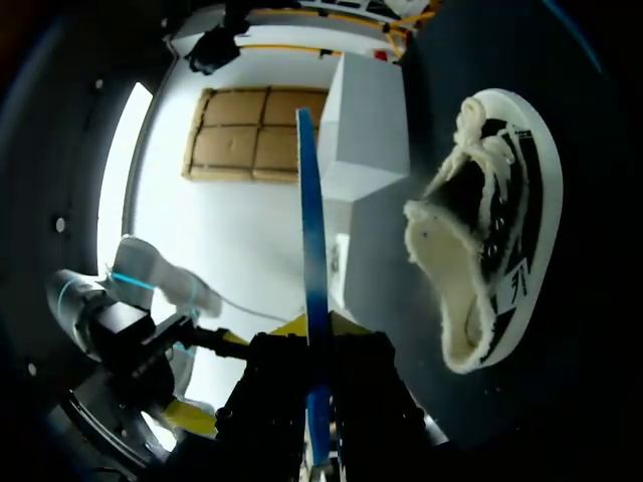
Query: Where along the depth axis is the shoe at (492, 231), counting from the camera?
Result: Approx. 9.3 cm.
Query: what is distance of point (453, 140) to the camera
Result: Approx. 23.0 cm.
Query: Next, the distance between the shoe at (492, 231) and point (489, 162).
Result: Approx. 4.5 cm.
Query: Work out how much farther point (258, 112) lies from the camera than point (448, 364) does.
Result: Approx. 122.0 cm.
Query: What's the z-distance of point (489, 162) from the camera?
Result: Approx. 9.6 cm.
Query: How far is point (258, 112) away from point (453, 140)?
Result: Approx. 154.4 cm.
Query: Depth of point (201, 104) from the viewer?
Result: Approx. 130.1 cm.
